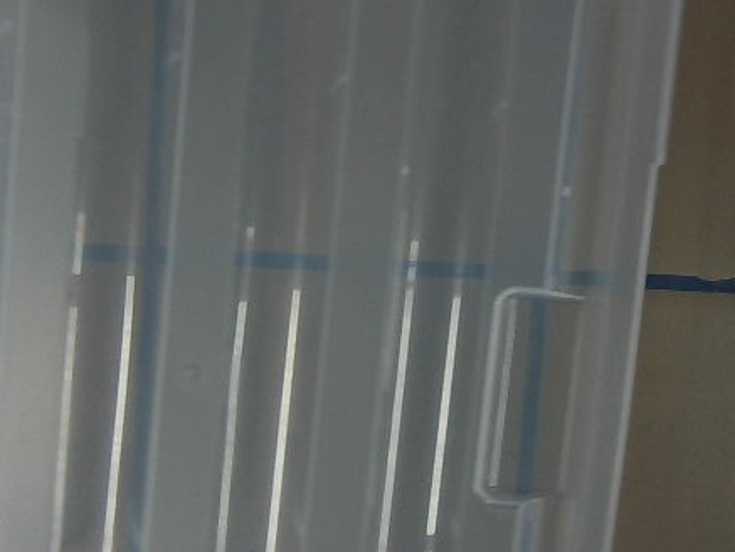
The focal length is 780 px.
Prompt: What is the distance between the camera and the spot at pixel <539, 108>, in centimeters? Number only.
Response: 49

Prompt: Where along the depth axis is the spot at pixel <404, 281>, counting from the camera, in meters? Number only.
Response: 0.49

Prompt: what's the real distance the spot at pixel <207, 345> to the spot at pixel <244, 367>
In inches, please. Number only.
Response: 1

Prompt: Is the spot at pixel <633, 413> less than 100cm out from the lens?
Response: Yes

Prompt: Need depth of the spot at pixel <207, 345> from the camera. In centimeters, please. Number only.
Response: 50

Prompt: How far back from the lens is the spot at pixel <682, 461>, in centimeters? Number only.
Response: 50

